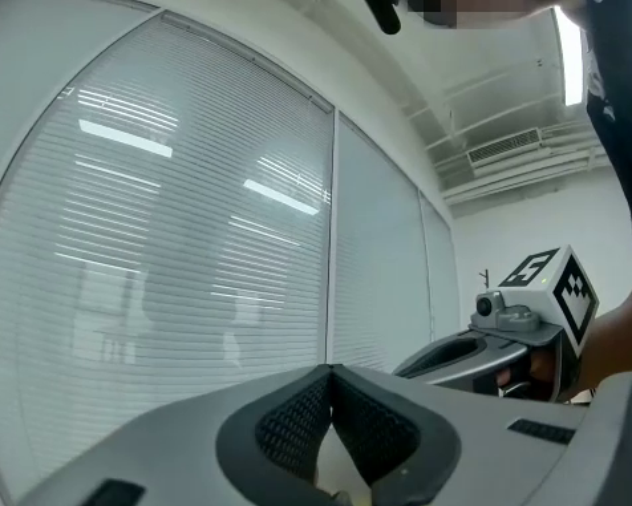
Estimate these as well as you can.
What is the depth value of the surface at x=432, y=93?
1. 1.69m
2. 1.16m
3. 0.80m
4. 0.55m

1.

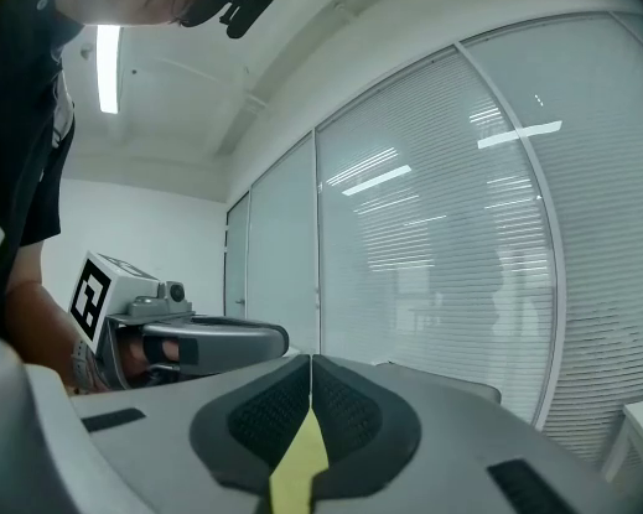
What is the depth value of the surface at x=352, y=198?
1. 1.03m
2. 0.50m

1.

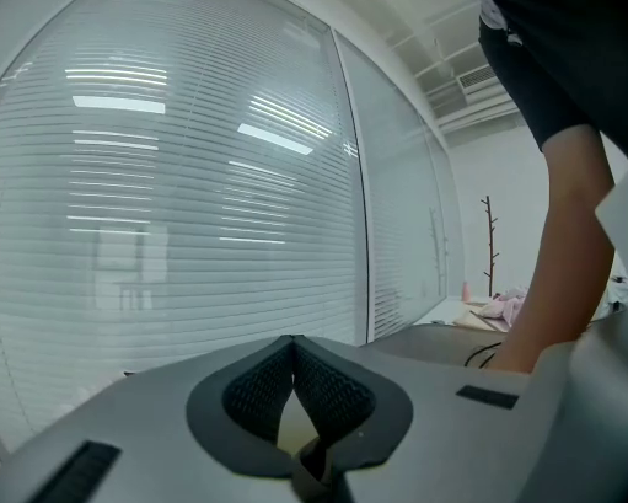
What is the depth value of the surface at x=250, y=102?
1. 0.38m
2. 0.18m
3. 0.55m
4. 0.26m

1.

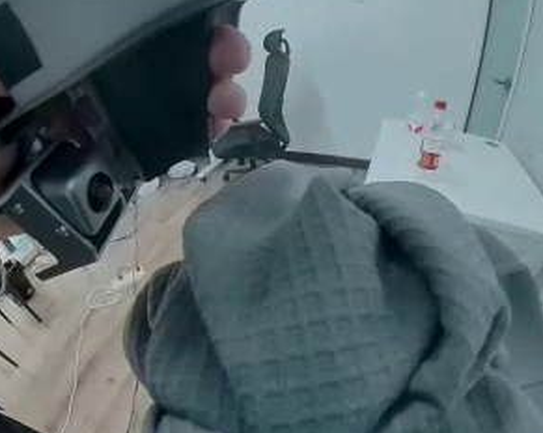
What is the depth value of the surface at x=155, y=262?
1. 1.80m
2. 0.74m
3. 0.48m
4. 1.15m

1.

